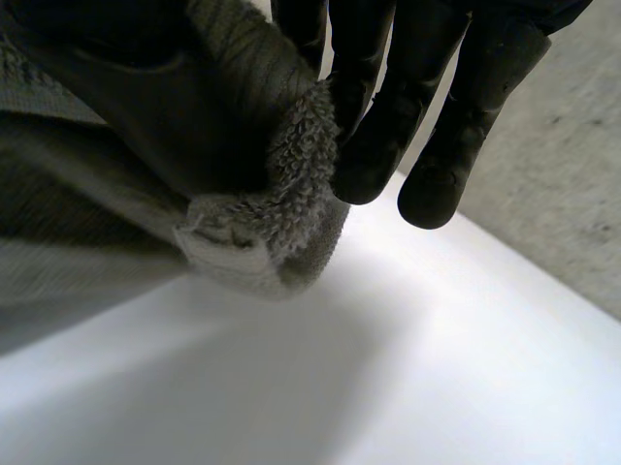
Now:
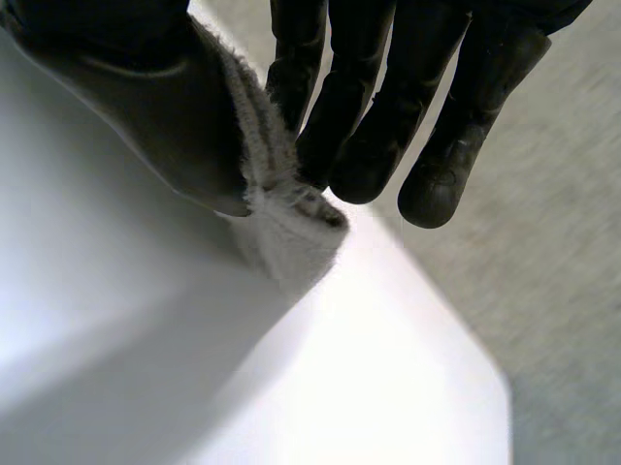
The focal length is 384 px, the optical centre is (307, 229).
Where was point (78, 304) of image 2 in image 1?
out of view
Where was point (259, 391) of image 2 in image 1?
out of view
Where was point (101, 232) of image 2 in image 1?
out of view
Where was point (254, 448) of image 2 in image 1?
out of view
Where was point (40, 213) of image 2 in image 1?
out of view
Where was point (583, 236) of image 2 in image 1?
out of view
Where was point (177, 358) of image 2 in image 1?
out of view
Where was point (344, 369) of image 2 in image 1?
out of view
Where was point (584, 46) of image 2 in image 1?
out of view
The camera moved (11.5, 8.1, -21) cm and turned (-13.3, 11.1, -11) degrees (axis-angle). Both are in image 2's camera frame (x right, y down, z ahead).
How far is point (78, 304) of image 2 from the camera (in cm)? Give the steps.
In image 1: out of view, so can't triangulate
Depth ≈ 27.6 cm
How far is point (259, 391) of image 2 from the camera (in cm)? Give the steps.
In image 1: out of view, so can't triangulate
Depth ≈ 31.9 cm
